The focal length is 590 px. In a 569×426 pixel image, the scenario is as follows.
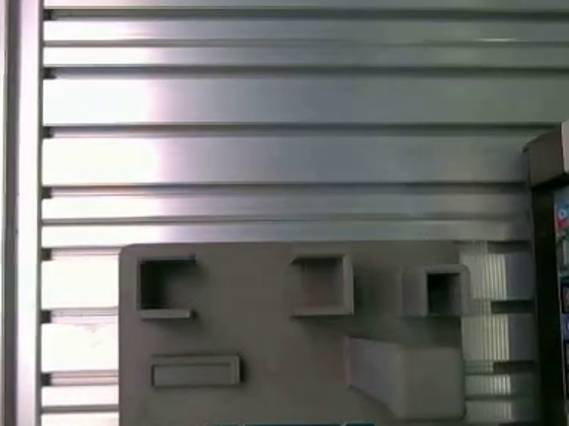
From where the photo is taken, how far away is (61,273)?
0.367 metres

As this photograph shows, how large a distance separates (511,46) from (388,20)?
0.086m

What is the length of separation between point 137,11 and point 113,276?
0.178 metres

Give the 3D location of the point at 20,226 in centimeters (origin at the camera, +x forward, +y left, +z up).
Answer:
(36.9, 16.9, -0.8)

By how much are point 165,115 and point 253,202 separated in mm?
81

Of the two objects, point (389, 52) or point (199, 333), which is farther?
point (389, 52)

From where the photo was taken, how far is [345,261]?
34.0 cm

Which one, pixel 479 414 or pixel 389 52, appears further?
pixel 389 52

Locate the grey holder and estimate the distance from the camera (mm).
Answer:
(229, 310), 366 mm

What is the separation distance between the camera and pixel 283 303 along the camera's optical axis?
370mm

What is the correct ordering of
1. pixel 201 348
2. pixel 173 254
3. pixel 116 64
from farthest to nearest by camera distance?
1. pixel 116 64
2. pixel 201 348
3. pixel 173 254

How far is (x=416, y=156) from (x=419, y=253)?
6.5cm

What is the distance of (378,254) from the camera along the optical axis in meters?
0.382

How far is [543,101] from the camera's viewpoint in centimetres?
41.5

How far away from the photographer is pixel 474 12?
421 mm

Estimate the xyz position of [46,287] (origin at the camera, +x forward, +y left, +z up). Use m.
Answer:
(0.365, 0.152, -0.047)

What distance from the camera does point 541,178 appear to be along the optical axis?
374 mm

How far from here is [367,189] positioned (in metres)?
0.395
